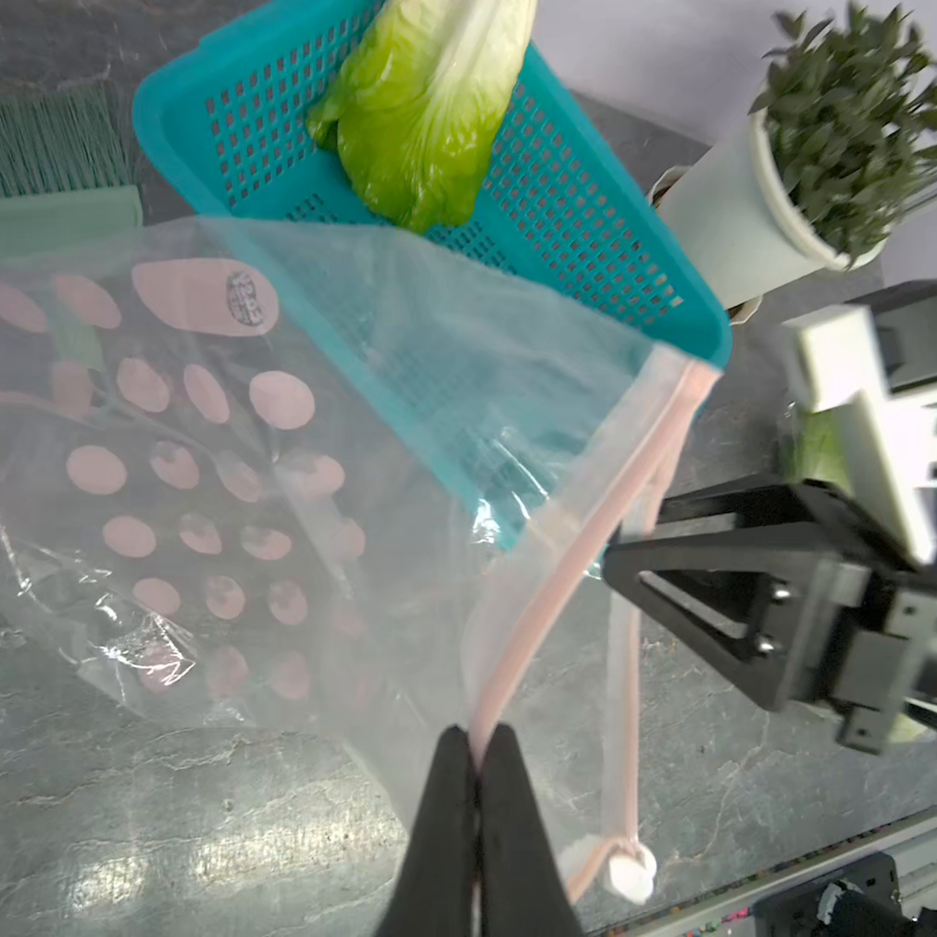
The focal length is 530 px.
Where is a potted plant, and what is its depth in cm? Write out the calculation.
Pixel: (786, 203)
Endpoints: (750, 117), (902, 212)
Size in pixels = √((902 - 750)² + (212 - 117)²) = 179 px
True size ≈ 13.8 cm
Depth = focal length · true size / size in pixels = 530 · 13.8 / 179 = 40.9 cm
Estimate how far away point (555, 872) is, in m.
0.06
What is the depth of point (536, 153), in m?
0.41
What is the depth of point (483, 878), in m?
0.06
